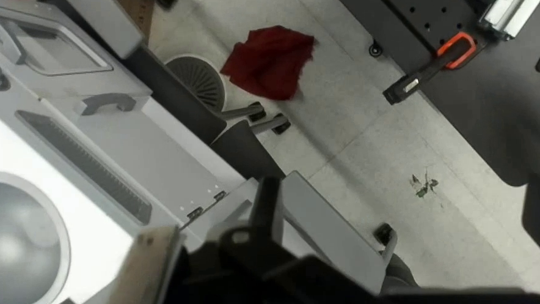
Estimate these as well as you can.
### What's the minimum gripper opening that fits around the red cloth?
about 0.7 feet

### Tell me the distance from the viewpoint to the red cloth.
about 4.3 feet

